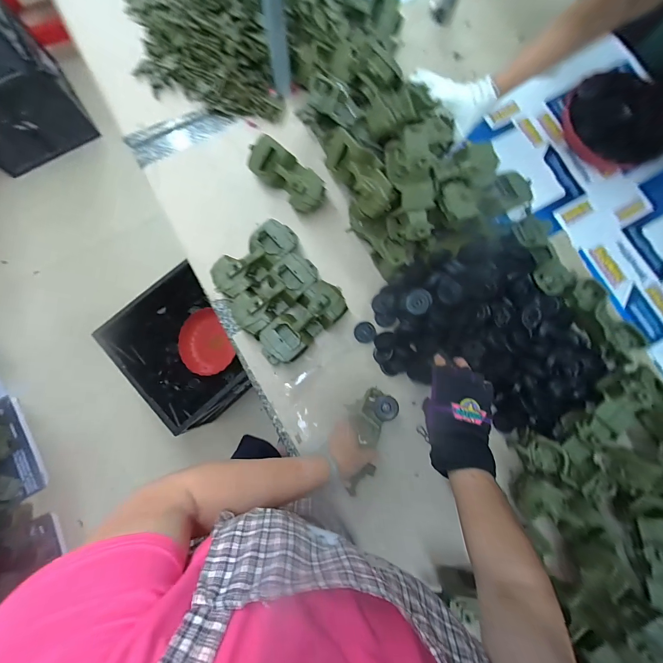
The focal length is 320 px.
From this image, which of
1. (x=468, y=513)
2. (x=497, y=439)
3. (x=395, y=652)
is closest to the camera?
(x=395, y=652)

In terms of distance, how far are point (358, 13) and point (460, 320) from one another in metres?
0.776

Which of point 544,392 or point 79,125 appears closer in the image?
point 544,392

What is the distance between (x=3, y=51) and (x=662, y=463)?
7.271 feet

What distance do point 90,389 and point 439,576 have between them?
4.949ft

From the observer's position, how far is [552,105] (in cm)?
80.4

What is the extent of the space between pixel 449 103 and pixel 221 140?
0.513 meters

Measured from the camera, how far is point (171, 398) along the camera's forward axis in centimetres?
119.2

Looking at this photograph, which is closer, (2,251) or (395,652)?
(395,652)

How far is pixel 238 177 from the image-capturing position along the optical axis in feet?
2.388

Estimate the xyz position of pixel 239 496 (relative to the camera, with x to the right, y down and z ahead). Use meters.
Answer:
(-0.106, 0.190, 0.372)

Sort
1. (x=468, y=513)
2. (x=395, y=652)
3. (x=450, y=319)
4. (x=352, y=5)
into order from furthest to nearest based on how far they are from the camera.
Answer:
1. (x=352, y=5)
2. (x=450, y=319)
3. (x=468, y=513)
4. (x=395, y=652)

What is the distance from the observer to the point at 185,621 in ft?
0.607

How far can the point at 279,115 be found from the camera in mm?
758

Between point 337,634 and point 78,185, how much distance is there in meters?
2.010

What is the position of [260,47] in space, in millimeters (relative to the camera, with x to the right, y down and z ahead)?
(-152, -605, 689)

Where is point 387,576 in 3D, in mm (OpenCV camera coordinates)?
(48, 212, 280)

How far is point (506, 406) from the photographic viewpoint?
2.164 feet

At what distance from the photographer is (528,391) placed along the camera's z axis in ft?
2.001

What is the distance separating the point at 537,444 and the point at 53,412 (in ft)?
5.755

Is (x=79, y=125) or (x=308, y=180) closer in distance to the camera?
(x=308, y=180)

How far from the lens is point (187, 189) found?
0.736 metres

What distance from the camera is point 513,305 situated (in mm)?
604
